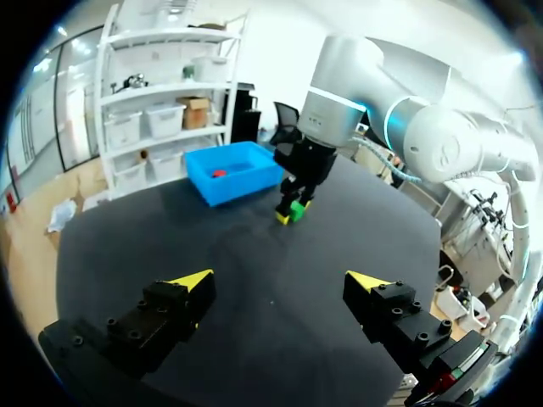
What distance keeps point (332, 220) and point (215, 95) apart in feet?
5.959

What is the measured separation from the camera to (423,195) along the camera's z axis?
2.038 metres

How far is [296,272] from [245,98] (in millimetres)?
1855

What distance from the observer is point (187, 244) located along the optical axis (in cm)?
28.9

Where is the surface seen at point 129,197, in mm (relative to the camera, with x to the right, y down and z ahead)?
(-377, -26, 334)

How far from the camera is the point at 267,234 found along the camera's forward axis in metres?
0.354

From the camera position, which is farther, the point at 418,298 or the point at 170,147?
the point at 170,147

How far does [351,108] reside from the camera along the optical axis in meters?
0.212

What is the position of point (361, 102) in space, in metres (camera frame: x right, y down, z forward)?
(0.117, -0.151, 0.205)

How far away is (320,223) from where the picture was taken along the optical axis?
416 millimetres

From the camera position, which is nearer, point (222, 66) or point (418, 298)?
point (418, 298)

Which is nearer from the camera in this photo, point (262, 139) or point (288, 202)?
point (288, 202)

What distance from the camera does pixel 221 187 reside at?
37.1 centimetres

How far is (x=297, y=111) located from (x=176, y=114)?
3.226 ft

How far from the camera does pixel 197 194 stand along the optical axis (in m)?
0.405

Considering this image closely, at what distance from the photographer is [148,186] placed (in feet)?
3.951

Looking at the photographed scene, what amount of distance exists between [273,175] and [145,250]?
14.03 inches

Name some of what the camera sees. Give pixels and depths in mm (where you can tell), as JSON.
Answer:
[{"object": "blue box", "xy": [232, 186], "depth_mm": 392}, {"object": "green cube", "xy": [295, 209]}]
